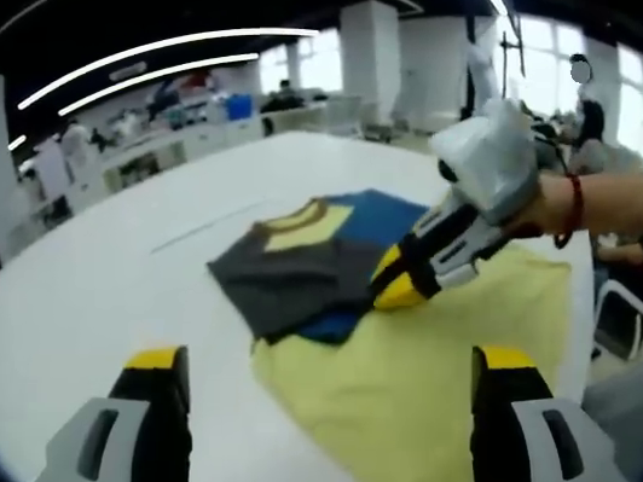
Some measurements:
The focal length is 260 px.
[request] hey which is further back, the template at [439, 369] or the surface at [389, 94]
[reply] surface at [389, 94]
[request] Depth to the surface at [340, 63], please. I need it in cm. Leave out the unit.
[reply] 404.4
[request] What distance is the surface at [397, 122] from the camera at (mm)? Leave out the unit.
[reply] 3242
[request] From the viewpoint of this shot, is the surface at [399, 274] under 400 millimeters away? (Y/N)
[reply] Y
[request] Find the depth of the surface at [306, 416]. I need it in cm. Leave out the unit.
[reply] 16.2
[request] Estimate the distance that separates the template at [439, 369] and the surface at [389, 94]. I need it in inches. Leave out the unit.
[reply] 176.8
